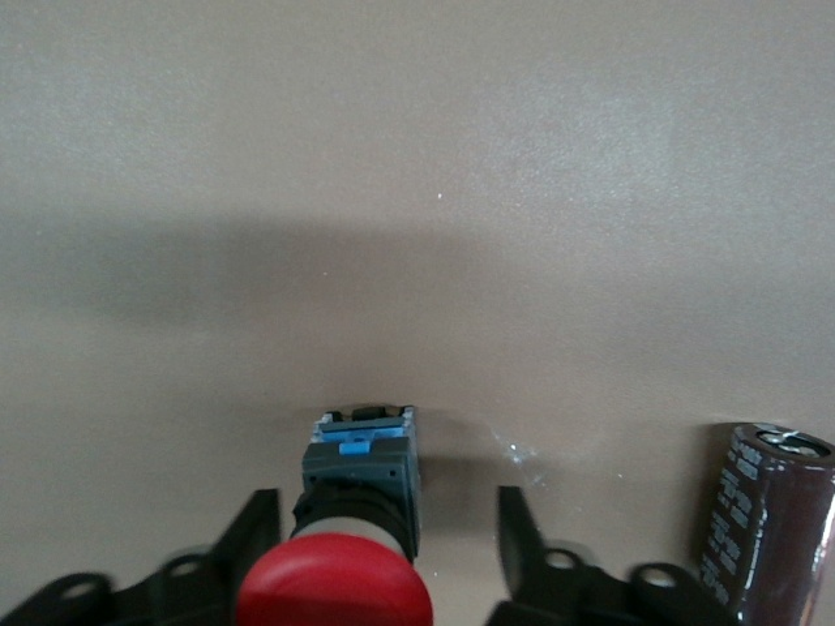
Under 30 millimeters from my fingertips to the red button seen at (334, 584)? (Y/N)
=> N
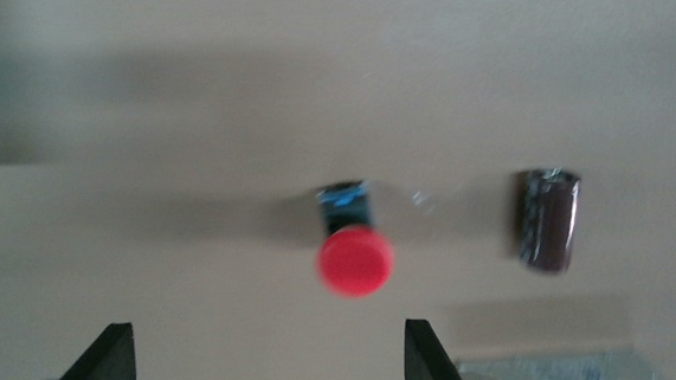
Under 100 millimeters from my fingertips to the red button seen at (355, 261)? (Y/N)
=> Y
